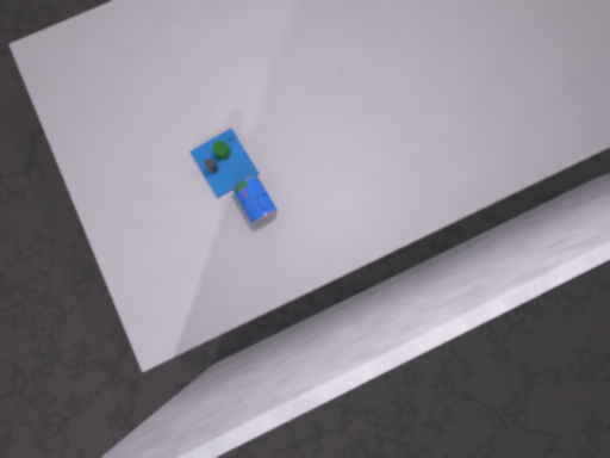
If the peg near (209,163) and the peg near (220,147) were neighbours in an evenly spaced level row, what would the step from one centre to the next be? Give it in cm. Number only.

5.0

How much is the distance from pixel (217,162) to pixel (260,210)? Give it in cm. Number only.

19.7

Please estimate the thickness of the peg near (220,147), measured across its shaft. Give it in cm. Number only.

4.0

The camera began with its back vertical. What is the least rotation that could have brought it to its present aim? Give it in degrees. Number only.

82

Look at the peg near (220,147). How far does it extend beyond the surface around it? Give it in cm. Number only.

4.8

